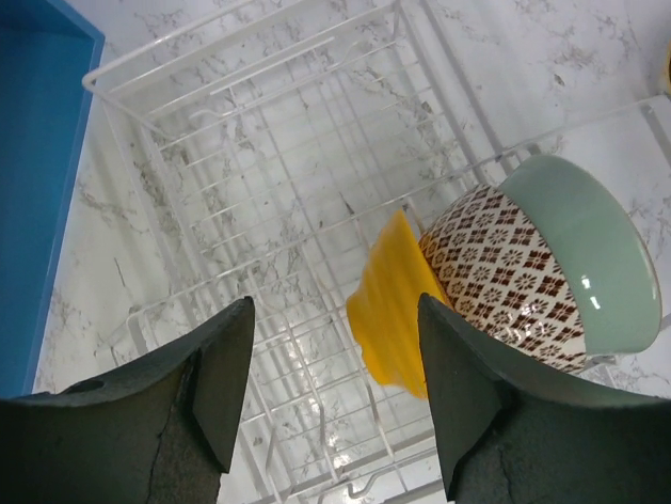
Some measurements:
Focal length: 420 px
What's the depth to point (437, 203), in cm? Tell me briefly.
Its depth is about 40.6 cm.
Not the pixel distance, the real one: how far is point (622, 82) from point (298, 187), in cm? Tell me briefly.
I get 32.8 cm.
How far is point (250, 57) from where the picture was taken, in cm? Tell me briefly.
The camera is 43.3 cm from point (250, 57).
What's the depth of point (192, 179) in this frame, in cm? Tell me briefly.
About 43.2 cm.
